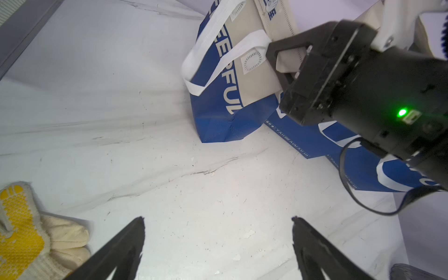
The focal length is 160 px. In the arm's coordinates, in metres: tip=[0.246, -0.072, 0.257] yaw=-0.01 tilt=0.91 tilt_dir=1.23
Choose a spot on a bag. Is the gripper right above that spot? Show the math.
Bag: at (218, 114)
Going straight down, the gripper lands at: (172, 211)
Gap right in the image ≈ 0.045 m
Gap up in the image ≈ 0.143 m
Image right, in the arm's axes = (cos(yaw), sin(yaw)) = (cos(-0.01), sin(-0.01)) = (1.000, -0.010)
Image up, in the arm's axes = (-sin(yaw), cos(yaw)) = (0.010, 1.000)
Move = gap right * image right + gap up * image up = 0.045 * (1.000, -0.010) + 0.143 * (0.010, 1.000) = (0.046, 0.143) m
New position = tip + move = (0.246, -0.072) + (0.046, 0.143) = (0.292, 0.071) m
Length of the move = sqrt(0.046^2 + 0.143^2) = 0.150 m
Lined up (within 0.02 m)? 0.150 >= 0.02, so no
